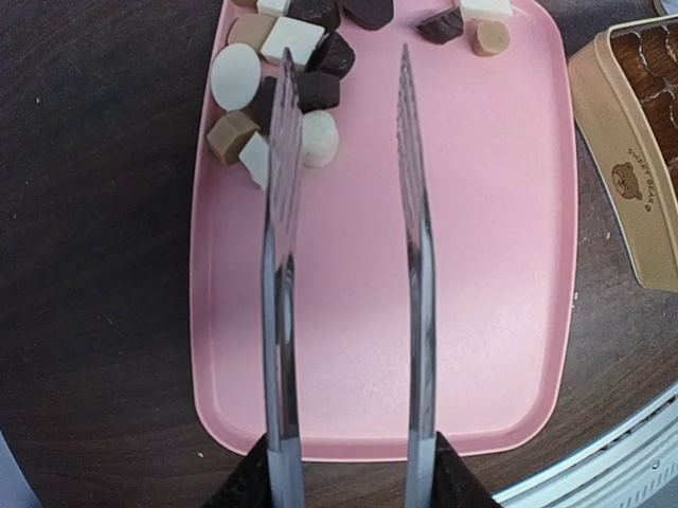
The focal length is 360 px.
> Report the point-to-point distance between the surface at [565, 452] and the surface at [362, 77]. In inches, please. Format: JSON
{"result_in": 11.6}
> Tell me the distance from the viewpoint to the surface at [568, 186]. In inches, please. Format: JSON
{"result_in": 7.4}
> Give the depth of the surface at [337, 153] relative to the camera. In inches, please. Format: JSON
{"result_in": 7.4}
